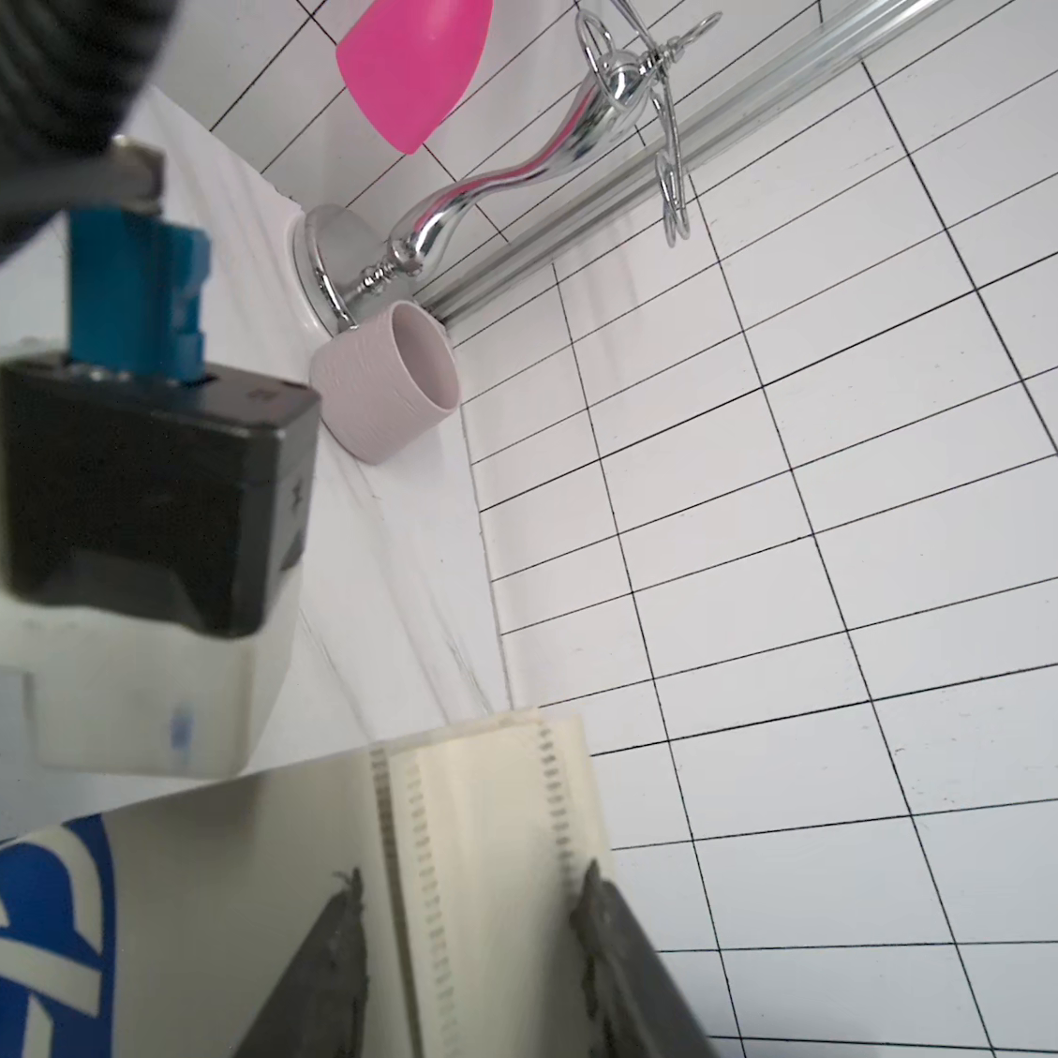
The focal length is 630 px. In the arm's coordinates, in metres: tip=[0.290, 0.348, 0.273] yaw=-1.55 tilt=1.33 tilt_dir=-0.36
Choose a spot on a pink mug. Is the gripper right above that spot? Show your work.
Pink mug: pixel (379, 372)
Going straight down, the gripper lands at: (474, 920)
Error right in the picture ≈ 0.112 m (measured in the arm's xy plane; from this camera angle, the point appears left of the landing spot)
Error up in the picture ≈ 0.377 m
Picture right, in the arm's axes = (cos(yaw), sin(yaw)) = (cos(-1.55), sin(-1.55)) = (0.021, -1.000)
Picture up, in the arm's axes = (-sin(yaw), cos(yaw)) = (1.000, 0.021)
Move = error right × picture right + error up × picture up = 0.112 × (0.021, -1.000) + 0.377 × (1.000, 0.021) = (0.379, -0.104) m
Target = tip + move = (0.290, 0.348) + (0.379, -0.104) = (0.669, 0.244) m
Distance to move = √(0.379² + (-0.104)²) = 0.393 m
Lined up (within 0.02 m)? 0.393 ≥ 0.02, so no
